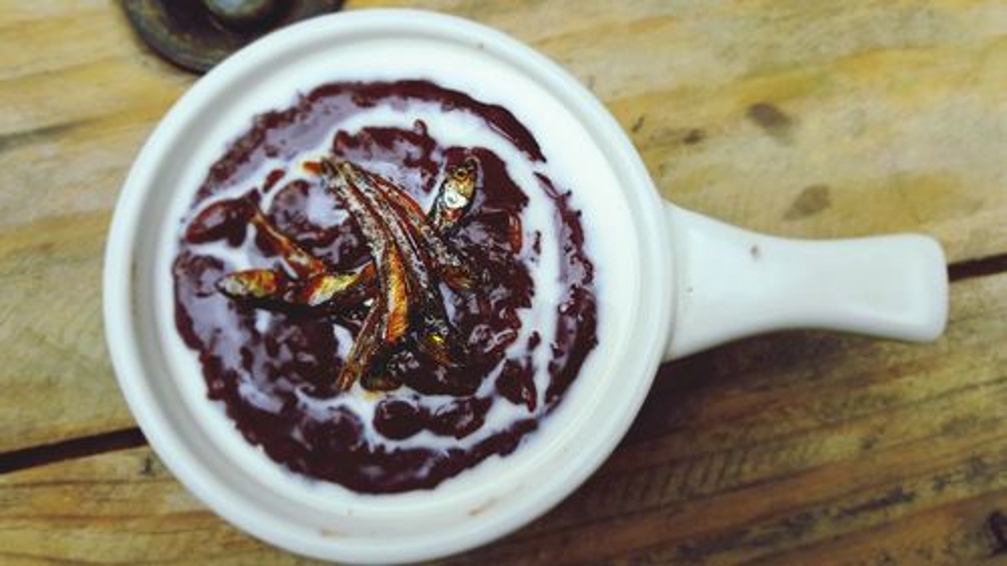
**Question:** between the bowl handle and pixel x=97, y=150 which is further from camera
**Answer:** pixel x=97, y=150

**Question:** Please determine how far apart the white ceramic bowl at x=619, y=246 and the bowl handle at x=800, y=285 are.
**Answer:** 4.5 cm

**Question:** How far are the bowl rim at x=526, y=502 and pixel x=97, y=150 from each other?
**Answer:** 16.4 cm

**Question:** So how far away from us is the bowl rim in this picture?
**Answer:** 36.4 cm

**Question:** How much is the distance from pixel x=929, y=357 to pixel x=67, y=407?
**Answer:** 24.0 cm

**Question:** Range to the white ceramic bowl?
**Answer:** 38.2 cm

